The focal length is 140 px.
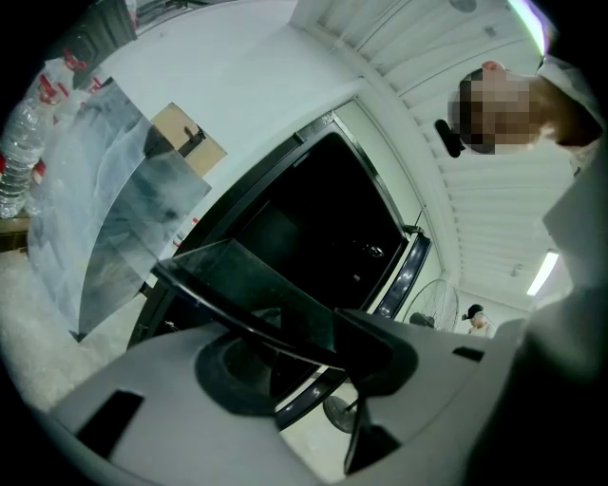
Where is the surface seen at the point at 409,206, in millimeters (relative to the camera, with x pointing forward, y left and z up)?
(1593, -1377, 446)

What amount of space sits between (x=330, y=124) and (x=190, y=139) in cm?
77.2

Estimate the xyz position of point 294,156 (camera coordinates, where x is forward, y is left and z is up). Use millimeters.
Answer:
(204, 16, 132)

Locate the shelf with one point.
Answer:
(252,284)

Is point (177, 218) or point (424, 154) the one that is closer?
point (177, 218)

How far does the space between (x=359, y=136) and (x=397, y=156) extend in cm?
64.0

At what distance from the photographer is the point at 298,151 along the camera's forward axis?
0.205 m

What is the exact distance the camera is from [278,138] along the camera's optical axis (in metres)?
0.834

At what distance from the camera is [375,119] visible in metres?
1.263

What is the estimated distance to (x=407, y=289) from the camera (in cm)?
26.9

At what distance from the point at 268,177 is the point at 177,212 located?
59.7 centimetres

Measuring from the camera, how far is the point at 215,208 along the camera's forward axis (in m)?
0.170

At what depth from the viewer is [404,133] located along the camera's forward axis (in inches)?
47.79

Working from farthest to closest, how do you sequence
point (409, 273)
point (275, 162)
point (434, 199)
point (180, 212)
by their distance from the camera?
point (434, 199) → point (180, 212) → point (409, 273) → point (275, 162)

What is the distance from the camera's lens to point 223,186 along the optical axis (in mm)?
699

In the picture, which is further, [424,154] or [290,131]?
[424,154]

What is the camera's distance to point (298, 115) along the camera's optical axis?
0.789 metres

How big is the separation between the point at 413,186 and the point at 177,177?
2.346 m
